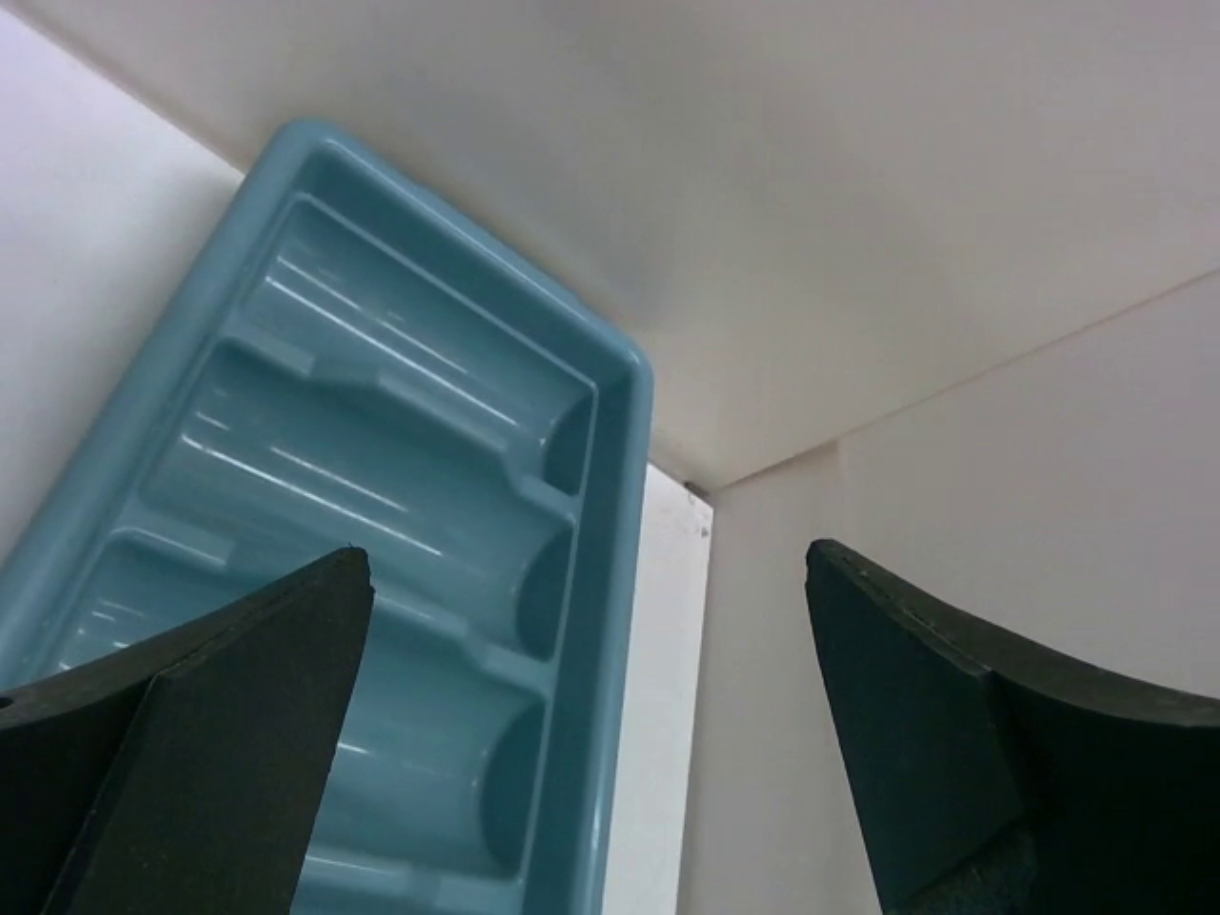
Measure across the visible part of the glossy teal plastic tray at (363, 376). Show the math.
Actual size ≈ 29.7 cm
Edges: (114, 394), (621, 710)
Size in pixels = √((621 - 114)² + (710 - 394)²) = 597 px
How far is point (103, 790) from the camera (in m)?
0.072
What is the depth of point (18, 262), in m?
0.388
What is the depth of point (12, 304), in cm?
37.9
